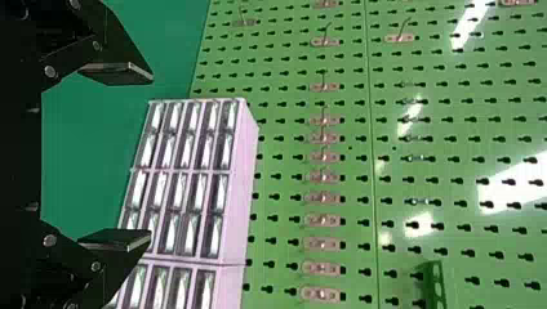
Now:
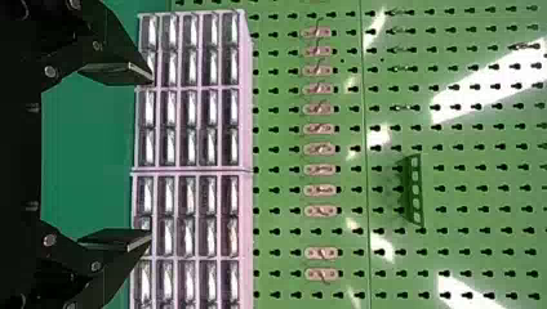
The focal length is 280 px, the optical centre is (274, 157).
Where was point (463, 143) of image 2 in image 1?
[503, 250]
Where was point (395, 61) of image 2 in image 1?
[408, 150]
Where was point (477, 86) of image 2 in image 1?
[512, 182]
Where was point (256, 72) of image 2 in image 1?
[259, 157]
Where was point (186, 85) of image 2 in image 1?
[178, 168]
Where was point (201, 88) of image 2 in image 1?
[192, 171]
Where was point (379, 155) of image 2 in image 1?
[394, 256]
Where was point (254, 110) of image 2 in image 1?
[254, 195]
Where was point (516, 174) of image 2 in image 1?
out of view
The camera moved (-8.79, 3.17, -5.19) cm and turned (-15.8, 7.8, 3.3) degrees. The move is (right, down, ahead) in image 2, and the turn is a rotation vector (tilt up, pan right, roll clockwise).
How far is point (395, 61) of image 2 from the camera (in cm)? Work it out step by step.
In image 1: (408, 150)
Lens distortion: small
With the camera's turn undone = (408, 150) rotated by (15.8, -7.8, -3.3) degrees = (366, 66)
Disparity in x = 366 − 395 = -29 px
Pixels from centre = 366 − 274 = 92 px
Depth = (focal length × move right − pixels from centre × move ahead) ÷ disparity = (280 × (-8.79) − 92 × (-5.19)) ÷ (-29) = (-2461.2 − (-477.48)) ÷ (-29) = -1983.72 ÷ (-29) = 68.4 cm
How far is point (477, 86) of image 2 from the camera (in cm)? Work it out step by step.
In image 1: (512, 182)
Lens distortion: small
With the camera's turn undone = (512, 182) rotated by (15.8, -7.8, -3.3) degrees = (455, 94)
Disparity in x = 455 − 477 = -22 px
Pixels from centre = 455 − 274 = 181 px
Depth = (focal length × move right − pixels from centre × move ahead) ÷ disparity = (280 × (-8.79) − 181 × (-5.19)) ÷ (-22) = (-2461.2 − (-939.39)) ÷ (-22) = -1521.81 ÷ (-22) = 69.2 cm
